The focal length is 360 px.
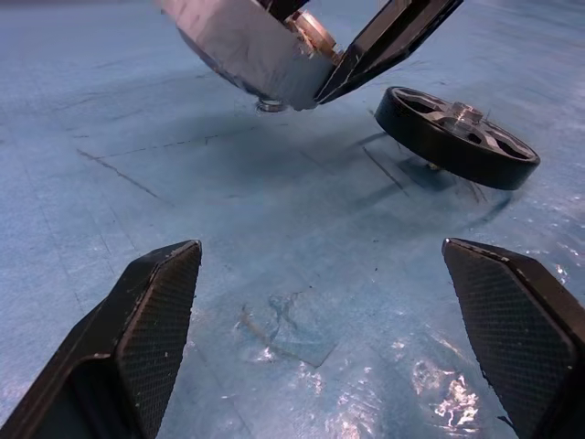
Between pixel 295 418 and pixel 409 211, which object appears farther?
pixel 409 211

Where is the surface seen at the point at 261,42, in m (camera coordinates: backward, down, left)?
(-0.133, -0.067, 0.011)

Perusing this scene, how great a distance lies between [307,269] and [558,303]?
9.3cm

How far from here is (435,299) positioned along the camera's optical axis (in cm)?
14.0

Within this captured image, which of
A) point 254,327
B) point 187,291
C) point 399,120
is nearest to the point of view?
point 187,291

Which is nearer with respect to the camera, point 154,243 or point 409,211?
point 154,243

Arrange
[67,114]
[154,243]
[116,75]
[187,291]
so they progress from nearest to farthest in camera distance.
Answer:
[187,291] < [154,243] < [67,114] < [116,75]

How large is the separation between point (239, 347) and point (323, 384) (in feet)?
0.100

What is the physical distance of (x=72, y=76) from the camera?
0.265 m

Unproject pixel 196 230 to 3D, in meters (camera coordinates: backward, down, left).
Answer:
(-0.155, 0.004, 0.041)

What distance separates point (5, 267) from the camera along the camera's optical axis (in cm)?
13.5

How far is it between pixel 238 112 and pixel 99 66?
5.45 inches

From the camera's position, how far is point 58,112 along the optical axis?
22.3cm

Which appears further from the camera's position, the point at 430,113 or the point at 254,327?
the point at 430,113

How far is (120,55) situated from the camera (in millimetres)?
302

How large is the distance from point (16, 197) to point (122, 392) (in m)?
0.147

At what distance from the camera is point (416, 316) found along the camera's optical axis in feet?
0.437

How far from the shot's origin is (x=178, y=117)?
225 millimetres

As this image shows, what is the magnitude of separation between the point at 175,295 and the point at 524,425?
0.078m

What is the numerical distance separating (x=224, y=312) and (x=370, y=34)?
0.112m

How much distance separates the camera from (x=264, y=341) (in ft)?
0.405

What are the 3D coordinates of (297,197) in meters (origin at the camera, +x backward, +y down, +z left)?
(-0.176, -0.012, -0.003)

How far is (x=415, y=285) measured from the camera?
0.144 m
